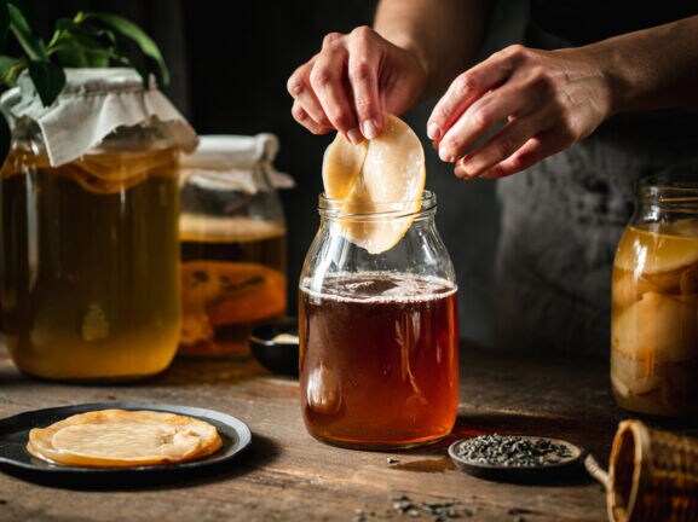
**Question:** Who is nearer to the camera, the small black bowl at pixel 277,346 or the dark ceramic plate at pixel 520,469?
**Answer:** The dark ceramic plate.

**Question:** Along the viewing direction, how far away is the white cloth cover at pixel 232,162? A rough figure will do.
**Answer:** Approximately 162 centimeters.

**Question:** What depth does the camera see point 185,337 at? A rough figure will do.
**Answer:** Approximately 158 centimeters.

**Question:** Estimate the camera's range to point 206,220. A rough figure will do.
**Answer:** Approximately 160 centimeters.

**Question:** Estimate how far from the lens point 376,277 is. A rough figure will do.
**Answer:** Approximately 124 centimeters.

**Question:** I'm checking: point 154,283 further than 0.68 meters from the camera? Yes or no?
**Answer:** Yes.

